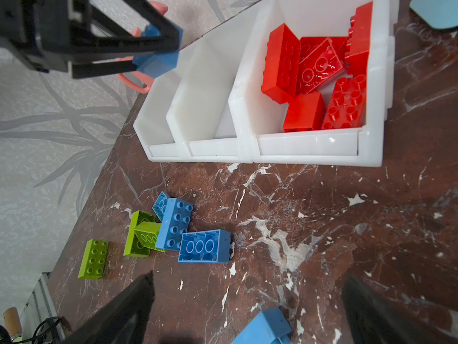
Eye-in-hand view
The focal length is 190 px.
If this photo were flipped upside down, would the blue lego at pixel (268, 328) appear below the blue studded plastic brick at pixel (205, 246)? no
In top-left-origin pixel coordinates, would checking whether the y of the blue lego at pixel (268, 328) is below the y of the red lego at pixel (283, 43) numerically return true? no
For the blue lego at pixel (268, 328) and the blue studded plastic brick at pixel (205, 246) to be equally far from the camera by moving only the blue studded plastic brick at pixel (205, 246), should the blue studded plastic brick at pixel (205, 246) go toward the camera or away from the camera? toward the camera
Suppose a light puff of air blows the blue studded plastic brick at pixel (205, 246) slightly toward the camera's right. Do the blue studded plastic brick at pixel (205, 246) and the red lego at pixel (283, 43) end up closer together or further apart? closer together
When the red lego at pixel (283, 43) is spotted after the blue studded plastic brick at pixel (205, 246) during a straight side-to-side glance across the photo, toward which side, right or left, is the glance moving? right
